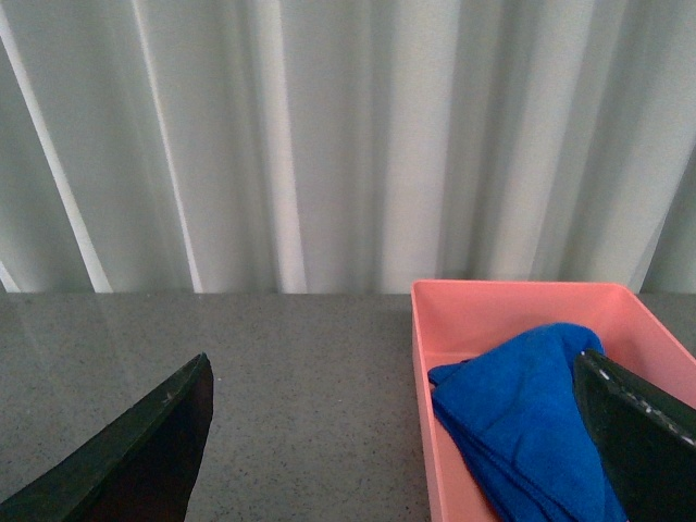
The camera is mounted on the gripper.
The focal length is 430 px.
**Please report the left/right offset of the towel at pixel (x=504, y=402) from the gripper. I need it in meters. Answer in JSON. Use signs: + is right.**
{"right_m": 0.138}

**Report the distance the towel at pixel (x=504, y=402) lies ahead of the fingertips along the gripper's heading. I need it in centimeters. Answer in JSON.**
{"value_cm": 21.2}

